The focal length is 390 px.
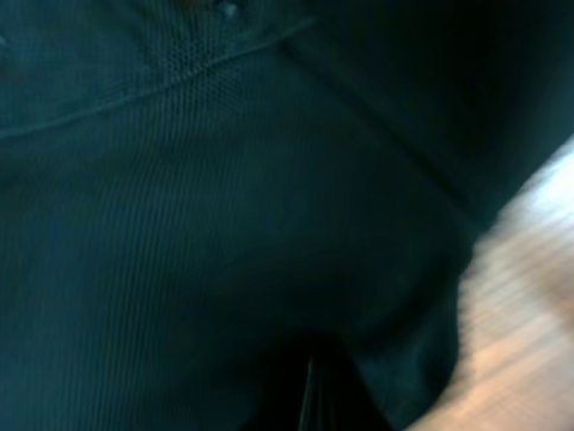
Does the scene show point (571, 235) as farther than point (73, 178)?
Yes

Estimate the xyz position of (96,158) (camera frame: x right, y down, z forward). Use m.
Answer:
(-0.061, -0.018, 0.131)

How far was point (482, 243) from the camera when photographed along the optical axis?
0.168m

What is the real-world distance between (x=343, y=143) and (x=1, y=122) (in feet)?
0.355

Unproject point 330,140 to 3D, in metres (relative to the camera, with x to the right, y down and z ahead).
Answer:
(0.017, -0.028, 0.144)

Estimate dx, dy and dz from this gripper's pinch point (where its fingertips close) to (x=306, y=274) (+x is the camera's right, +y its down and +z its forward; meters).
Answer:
(0.000, -0.011, 0.058)

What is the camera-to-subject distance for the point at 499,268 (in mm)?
176

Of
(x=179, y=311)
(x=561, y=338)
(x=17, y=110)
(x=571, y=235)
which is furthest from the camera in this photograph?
(x=561, y=338)

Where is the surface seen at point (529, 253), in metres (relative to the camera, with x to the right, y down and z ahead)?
(0.117, 0.018, 0.177)

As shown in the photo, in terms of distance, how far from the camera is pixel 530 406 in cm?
21.6

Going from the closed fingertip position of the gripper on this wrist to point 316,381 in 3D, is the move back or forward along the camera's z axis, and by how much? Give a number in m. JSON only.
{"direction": "back", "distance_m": 0.023}

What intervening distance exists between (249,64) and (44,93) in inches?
2.44

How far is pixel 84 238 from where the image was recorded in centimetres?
13.4

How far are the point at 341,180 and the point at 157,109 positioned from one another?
69 mm

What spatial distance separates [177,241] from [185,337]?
0.122 feet

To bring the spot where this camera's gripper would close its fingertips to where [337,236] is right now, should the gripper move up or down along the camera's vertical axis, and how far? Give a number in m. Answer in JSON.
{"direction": "up", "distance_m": 0.026}

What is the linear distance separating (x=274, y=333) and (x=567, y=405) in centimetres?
20.4

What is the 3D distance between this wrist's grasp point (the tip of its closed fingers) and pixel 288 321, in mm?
63

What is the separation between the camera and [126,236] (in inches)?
5.36

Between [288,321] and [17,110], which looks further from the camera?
[288,321]

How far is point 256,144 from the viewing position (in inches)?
5.50

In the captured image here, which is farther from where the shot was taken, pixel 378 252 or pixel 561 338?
pixel 561 338

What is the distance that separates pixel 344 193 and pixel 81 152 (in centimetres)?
9.1

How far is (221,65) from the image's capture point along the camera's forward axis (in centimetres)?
12.8

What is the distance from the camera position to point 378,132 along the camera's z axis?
0.147 metres

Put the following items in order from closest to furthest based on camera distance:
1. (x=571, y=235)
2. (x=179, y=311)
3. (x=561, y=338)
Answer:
(x=179, y=311)
(x=571, y=235)
(x=561, y=338)

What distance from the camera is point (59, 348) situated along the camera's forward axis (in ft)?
0.457
